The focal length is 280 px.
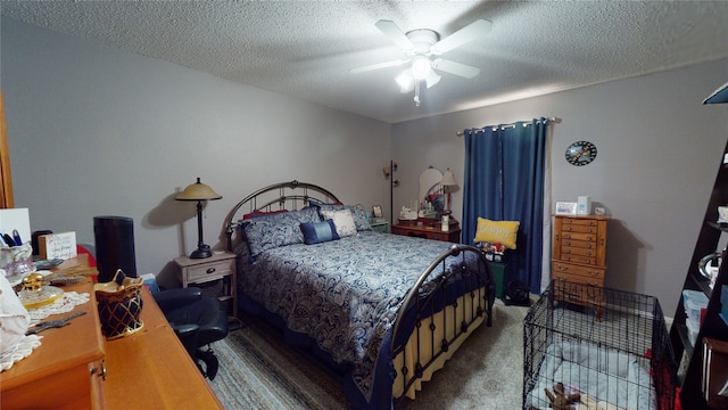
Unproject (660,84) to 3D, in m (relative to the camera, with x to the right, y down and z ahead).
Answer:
(2.74, -1.11, 2.61)

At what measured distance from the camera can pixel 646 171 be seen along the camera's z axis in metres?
2.73

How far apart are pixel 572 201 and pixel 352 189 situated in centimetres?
274

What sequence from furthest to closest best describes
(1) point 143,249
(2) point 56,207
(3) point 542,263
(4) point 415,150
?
1. (4) point 415,150
2. (3) point 542,263
3. (1) point 143,249
4. (2) point 56,207

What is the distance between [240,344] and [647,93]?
4.31 m

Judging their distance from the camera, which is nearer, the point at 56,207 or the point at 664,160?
the point at 56,207

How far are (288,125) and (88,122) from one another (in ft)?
5.78

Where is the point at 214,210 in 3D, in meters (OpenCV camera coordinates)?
(-1.53, 0.05, 2.89)

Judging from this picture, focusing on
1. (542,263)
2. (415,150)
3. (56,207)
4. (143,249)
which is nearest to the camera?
(56,207)

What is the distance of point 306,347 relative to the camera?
79.7 inches

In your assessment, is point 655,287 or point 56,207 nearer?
point 56,207

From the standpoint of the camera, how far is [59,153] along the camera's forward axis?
2.07 meters

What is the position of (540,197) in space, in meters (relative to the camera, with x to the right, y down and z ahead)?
(2.07, -0.09, 3.31)

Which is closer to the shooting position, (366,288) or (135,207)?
(366,288)

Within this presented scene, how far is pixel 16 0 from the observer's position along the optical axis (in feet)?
5.50

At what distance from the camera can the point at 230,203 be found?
3.00m

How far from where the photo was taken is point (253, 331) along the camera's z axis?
2.51m

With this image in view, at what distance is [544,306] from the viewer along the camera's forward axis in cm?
256

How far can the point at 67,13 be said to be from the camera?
1.80 metres

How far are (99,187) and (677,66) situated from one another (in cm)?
497

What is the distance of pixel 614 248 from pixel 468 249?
6.11ft

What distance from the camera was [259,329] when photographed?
255 cm

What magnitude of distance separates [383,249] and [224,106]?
2.17 meters
